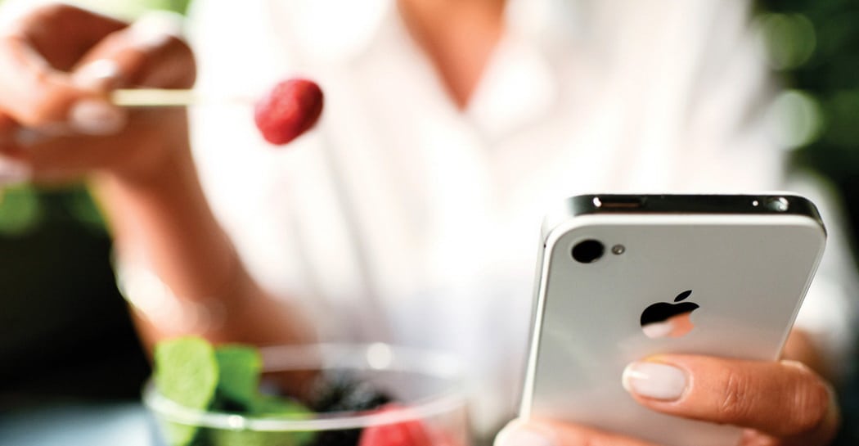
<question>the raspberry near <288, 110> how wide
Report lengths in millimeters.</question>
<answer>20 millimeters wide.</answer>
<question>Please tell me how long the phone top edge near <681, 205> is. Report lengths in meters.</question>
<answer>Around 0.064 meters long.</answer>
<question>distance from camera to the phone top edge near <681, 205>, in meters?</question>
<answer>The depth is 0.273 meters.</answer>
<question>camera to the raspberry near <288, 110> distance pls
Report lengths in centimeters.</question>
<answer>The raspberry near <288, 110> sits about 31.7 centimeters away.</answer>
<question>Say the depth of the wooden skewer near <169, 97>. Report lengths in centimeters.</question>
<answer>About 32.6 centimeters from the camera.</answer>
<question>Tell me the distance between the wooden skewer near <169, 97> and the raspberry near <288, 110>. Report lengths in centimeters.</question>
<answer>Around 3.6 centimeters, point to point.</answer>
